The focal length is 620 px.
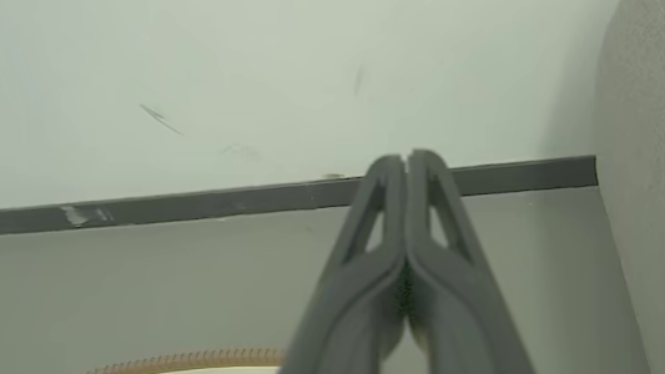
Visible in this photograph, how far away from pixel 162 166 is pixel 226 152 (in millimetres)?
93

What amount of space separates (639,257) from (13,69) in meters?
0.678

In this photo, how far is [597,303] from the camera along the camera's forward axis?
575 millimetres

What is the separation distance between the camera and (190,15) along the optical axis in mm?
626

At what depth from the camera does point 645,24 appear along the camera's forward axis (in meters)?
0.404

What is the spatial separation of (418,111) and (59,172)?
486 mm

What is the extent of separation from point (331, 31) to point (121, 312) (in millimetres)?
405

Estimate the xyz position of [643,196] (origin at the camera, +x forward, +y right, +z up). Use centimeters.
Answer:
(38.4, 20.0, -0.6)

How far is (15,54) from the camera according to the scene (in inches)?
27.73

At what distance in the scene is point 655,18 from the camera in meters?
0.391

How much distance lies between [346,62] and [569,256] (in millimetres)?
303

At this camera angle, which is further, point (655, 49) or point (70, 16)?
point (70, 16)

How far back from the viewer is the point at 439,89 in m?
0.627

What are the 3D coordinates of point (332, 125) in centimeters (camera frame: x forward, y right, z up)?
(68.9, 0.2, 6.9)

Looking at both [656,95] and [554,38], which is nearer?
[656,95]

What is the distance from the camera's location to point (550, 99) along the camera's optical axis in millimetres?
609

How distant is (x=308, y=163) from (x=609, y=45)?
0.368 metres

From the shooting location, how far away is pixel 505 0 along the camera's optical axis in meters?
0.546

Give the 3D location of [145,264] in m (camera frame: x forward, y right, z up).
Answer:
(0.787, -0.229, -0.096)

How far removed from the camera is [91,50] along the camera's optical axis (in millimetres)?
681
